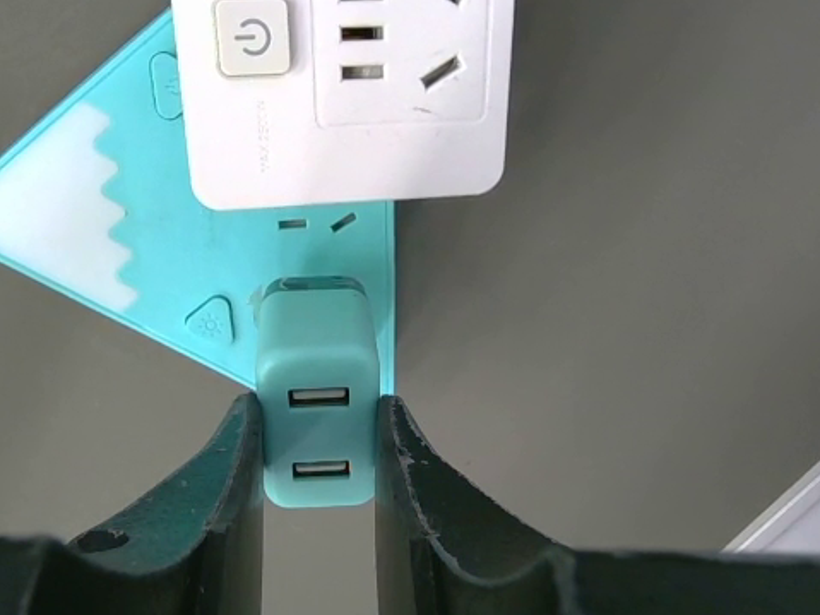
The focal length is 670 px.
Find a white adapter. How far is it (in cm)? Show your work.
Location: (344, 35)
Edges: (178, 58), (511, 58)
Size in pixels = 511 - 178 = 333 px
True size ≈ 5.8 cm
Distance from the camera = focal length · true size / size in pixels = 670 · 5.8 / 333 = 11.7 cm
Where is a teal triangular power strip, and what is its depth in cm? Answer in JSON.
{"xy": [89, 208], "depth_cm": 17.8}
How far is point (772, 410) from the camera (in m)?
0.233
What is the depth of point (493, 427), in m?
0.245
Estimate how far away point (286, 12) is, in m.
0.109
